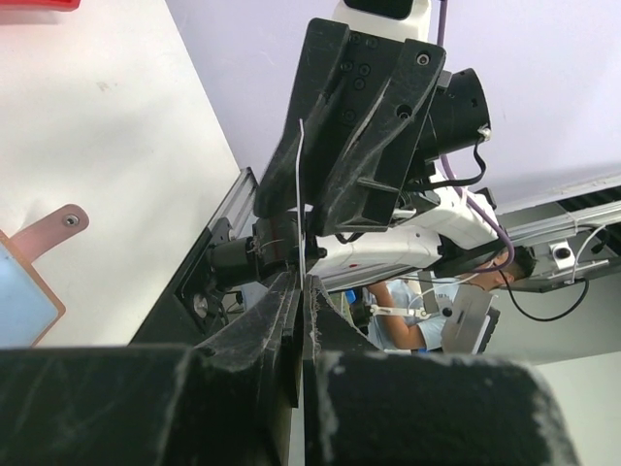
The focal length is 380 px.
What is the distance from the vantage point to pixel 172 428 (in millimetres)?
32

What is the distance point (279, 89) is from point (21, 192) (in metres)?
0.50

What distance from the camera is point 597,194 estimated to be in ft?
2.69

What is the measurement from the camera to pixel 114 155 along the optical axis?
382 millimetres

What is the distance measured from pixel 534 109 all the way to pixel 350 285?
49.1 centimetres

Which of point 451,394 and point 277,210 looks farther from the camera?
point 277,210

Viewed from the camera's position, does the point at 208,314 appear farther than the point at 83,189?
Yes

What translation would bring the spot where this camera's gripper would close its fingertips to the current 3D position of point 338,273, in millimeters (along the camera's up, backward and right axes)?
(-56, -607, 51)

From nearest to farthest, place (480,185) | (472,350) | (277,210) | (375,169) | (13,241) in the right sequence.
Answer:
(277,210)
(375,169)
(13,241)
(472,350)
(480,185)

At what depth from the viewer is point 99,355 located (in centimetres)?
3.4

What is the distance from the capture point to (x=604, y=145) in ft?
2.46

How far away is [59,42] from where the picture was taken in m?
0.35

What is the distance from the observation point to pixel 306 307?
0.341 ft

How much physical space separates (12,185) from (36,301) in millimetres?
85

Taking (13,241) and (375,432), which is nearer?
(375,432)

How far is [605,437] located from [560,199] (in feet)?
5.87

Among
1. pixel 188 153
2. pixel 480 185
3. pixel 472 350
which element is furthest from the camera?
pixel 480 185

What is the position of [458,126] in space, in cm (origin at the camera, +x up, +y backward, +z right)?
(7.9, -27.0, 10.3)

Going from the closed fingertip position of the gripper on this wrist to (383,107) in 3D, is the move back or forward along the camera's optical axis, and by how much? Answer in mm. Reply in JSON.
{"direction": "forward", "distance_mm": 37}

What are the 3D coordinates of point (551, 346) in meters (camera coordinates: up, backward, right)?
(-0.664, -2.283, 1.439)

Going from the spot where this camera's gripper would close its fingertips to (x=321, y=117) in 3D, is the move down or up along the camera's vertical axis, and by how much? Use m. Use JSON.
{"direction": "up", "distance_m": 0.077}

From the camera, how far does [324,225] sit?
0.509 feet

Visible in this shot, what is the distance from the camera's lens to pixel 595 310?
227.4 centimetres

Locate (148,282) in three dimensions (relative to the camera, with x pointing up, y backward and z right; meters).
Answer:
(-0.047, -0.387, -0.169)

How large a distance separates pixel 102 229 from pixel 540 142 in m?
0.79

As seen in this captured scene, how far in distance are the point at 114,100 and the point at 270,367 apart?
43.6 cm

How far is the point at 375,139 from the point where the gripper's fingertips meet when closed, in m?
0.08
